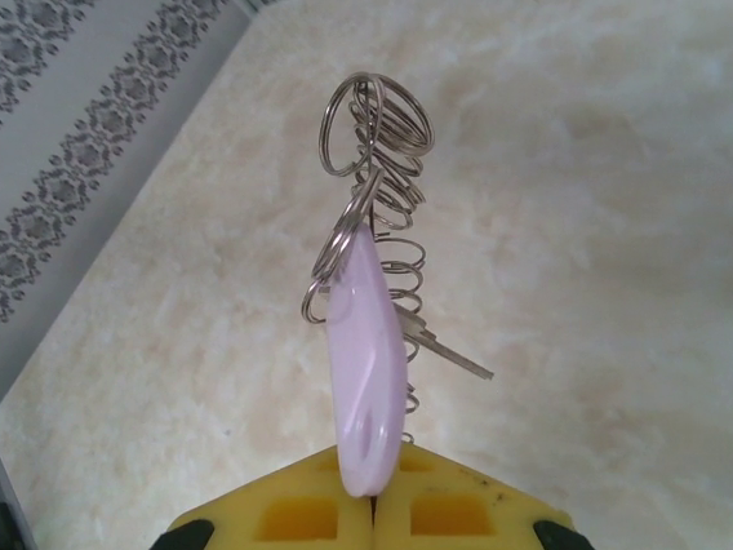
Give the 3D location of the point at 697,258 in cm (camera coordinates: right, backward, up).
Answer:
(15.7, -23.7, 0.8)

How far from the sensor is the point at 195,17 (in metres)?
0.778

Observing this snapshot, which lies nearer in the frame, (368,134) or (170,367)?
(368,134)

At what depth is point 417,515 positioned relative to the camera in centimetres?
7.1

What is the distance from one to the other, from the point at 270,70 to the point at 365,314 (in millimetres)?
650

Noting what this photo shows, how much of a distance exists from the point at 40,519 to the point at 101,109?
0.525m

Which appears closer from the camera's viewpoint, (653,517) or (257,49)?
(653,517)

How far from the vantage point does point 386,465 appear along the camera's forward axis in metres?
0.066

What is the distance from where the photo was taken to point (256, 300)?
42.9cm

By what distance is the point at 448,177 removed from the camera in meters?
0.363

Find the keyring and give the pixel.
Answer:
(398,205)

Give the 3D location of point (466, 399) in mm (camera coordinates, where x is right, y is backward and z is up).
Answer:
(54, -273, -67)

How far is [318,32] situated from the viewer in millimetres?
621

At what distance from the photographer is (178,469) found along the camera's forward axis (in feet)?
1.258

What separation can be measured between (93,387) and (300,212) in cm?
28.8

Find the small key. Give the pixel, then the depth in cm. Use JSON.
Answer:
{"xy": [457, 355], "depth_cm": 27.9}

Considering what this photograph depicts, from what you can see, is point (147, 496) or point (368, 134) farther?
point (147, 496)

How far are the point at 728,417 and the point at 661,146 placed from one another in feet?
0.490

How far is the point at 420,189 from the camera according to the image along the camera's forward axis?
0.372 meters
